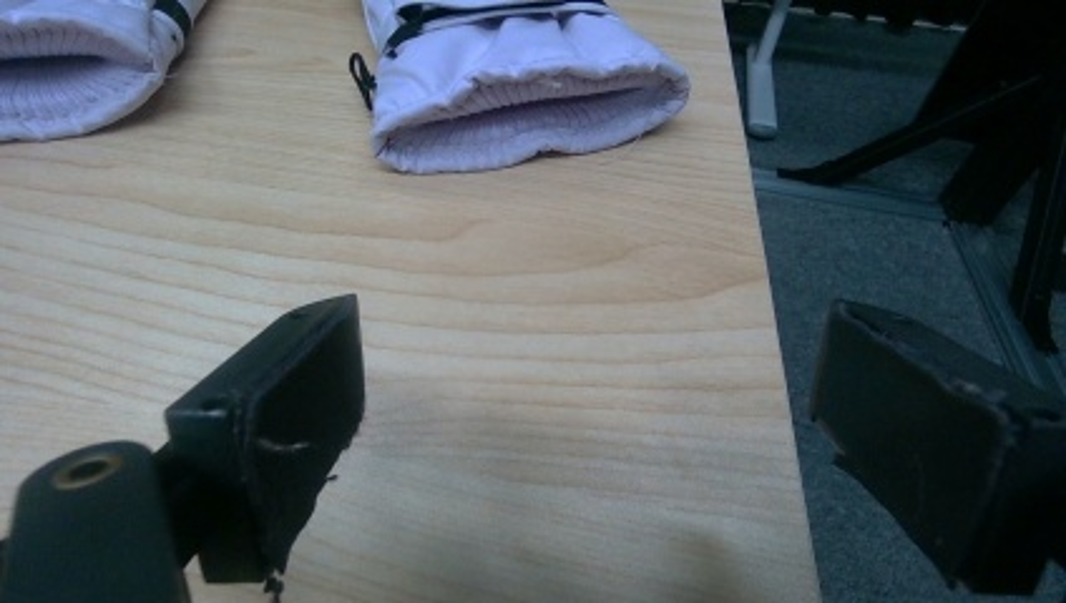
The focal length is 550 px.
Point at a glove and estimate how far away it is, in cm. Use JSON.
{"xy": [511, 81], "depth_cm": 18.2}
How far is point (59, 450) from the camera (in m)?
0.123
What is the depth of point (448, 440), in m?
0.128
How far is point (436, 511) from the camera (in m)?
0.117
